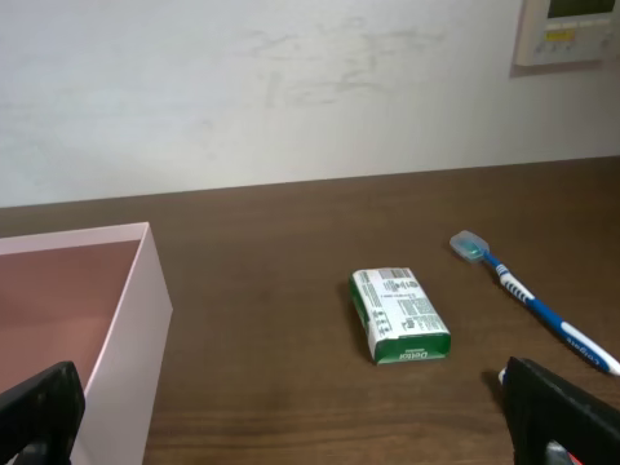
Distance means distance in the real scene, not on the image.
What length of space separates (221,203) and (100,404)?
1.300ft

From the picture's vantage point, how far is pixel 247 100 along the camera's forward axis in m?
0.567

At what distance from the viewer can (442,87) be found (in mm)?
589

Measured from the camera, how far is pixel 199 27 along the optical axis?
518 mm

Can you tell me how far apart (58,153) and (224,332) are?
0.410 metres

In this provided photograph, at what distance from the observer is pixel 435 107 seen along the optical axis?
60.2cm

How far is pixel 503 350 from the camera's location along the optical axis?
327mm

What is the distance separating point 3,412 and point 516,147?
2.291 feet

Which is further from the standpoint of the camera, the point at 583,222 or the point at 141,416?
the point at 583,222

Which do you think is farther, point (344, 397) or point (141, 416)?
point (344, 397)

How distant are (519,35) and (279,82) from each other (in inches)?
12.62

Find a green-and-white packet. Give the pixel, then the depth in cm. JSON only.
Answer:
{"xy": [398, 314], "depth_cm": 32.5}

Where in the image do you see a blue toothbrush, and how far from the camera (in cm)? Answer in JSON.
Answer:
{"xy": [537, 306], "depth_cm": 35.4}

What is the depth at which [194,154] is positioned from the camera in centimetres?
59.5

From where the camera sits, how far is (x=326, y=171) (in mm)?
630

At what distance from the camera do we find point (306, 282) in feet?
1.350

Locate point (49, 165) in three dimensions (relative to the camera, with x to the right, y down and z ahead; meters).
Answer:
(-0.377, -0.097, 0.579)

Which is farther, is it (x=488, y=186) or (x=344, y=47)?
(x=488, y=186)

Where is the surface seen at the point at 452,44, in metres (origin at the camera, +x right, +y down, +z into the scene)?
(0.188, -0.248, 0.563)
